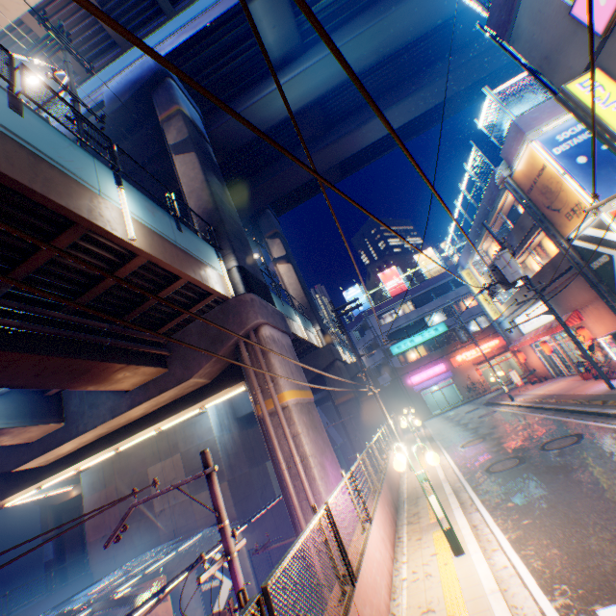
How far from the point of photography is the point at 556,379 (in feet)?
75.0

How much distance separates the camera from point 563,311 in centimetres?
1917

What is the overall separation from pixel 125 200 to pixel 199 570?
72.0 feet

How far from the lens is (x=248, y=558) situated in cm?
1919

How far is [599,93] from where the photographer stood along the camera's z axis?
25.0 ft

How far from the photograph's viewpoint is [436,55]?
25.0m

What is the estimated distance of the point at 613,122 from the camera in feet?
24.1

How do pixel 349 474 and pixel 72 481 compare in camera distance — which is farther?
pixel 72 481

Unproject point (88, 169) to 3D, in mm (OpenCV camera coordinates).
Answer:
(-5475, -3439, 7668)

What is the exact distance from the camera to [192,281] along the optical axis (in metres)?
10.4

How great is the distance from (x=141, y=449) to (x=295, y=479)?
60.7 feet

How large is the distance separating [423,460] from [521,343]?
14.2 meters

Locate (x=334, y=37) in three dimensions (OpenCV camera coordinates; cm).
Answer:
(175, -1795, 2041)

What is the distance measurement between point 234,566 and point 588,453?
10.2 metres

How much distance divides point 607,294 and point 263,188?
24843mm

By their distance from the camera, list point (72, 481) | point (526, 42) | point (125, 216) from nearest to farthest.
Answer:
point (125, 216) < point (526, 42) < point (72, 481)

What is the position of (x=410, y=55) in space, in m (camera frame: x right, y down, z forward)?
(8.03, -19.80, 24.14)

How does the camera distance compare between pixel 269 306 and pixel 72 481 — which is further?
pixel 72 481

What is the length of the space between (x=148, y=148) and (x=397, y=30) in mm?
18306

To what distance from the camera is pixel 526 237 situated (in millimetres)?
18500

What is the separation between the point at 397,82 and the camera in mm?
25625

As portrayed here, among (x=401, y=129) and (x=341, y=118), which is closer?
(x=341, y=118)

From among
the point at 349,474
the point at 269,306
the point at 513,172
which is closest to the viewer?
the point at 349,474
